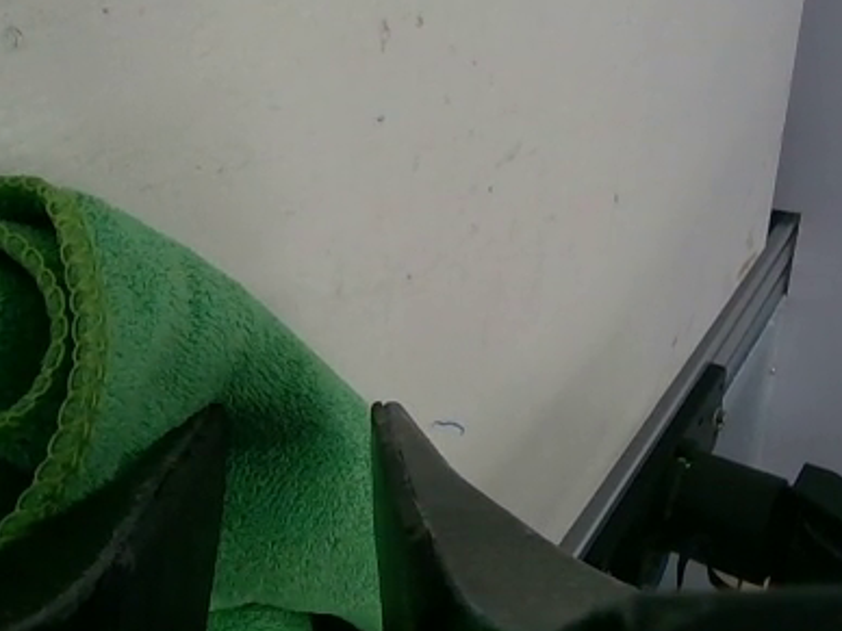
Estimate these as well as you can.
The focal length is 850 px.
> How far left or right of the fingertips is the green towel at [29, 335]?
0.036 m to the left.
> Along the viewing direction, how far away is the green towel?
0.119 m.
